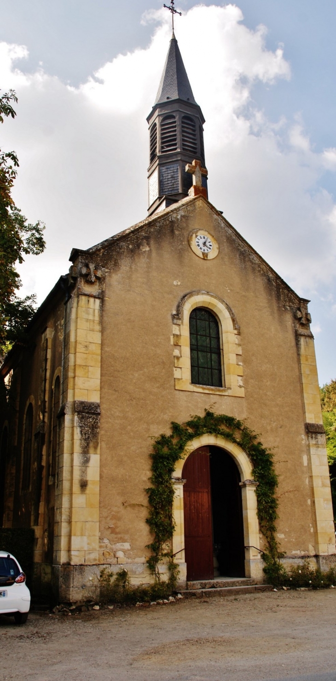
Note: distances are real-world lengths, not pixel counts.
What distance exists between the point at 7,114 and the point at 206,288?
6.23 metres

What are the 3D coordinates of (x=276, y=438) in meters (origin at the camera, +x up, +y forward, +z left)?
(-2.49, 14.33, -2.75)

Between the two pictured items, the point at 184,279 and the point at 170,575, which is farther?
the point at 184,279

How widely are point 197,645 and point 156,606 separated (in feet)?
12.3

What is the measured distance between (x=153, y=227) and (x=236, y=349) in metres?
3.76

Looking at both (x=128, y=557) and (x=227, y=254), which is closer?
(x=128, y=557)

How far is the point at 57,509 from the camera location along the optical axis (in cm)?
1134

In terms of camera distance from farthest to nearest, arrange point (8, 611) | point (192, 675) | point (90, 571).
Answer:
1. point (90, 571)
2. point (8, 611)
3. point (192, 675)

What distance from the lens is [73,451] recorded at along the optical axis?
11.4m

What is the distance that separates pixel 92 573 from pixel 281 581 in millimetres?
4745

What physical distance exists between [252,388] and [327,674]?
358 inches

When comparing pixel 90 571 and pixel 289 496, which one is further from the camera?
pixel 289 496

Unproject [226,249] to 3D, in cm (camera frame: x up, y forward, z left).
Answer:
(250, 1547, -159)

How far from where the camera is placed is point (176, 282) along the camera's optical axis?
1417 centimetres

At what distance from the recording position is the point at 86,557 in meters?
10.9

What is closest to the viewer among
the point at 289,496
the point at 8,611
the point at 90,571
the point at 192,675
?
the point at 192,675

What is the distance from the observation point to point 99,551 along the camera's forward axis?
1113 cm

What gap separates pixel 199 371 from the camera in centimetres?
1414

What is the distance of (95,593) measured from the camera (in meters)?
10.7

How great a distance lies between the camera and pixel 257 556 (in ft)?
42.9

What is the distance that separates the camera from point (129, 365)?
12.7 metres

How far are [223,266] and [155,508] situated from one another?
21.9ft

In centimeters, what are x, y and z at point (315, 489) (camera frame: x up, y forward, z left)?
(-380, 1443, -378)
